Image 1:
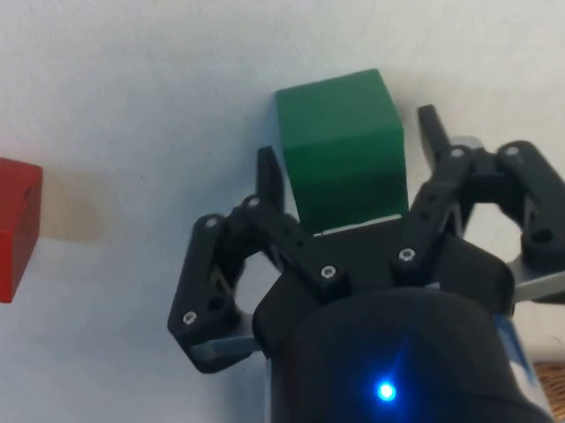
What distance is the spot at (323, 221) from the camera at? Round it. approx. 0.23 metres
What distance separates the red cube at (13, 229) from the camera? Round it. approx. 0.23 metres
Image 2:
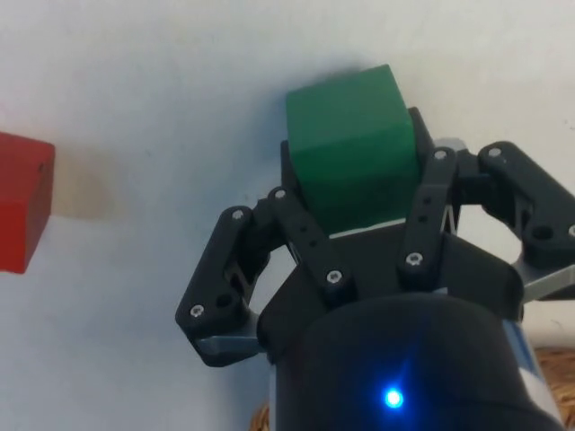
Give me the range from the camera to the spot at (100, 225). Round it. approx. 0.32 metres
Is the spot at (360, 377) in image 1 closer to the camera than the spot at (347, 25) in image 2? yes
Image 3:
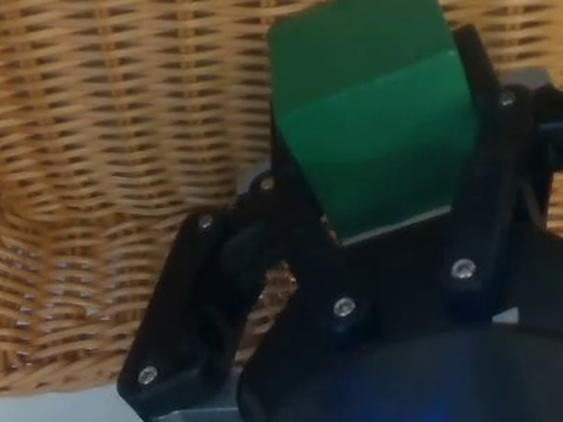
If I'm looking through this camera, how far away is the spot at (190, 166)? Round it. approx. 0.29 metres
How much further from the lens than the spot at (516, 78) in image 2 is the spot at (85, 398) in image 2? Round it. approx. 0.15 metres
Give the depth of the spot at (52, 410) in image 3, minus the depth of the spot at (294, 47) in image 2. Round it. 0.14 metres
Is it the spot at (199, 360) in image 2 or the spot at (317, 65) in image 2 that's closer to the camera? the spot at (317, 65) in image 2
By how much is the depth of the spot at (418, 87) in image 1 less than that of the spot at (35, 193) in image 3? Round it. 0.04 metres
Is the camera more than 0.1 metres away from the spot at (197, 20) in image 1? yes
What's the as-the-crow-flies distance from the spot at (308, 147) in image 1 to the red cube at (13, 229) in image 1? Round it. approx. 0.13 metres
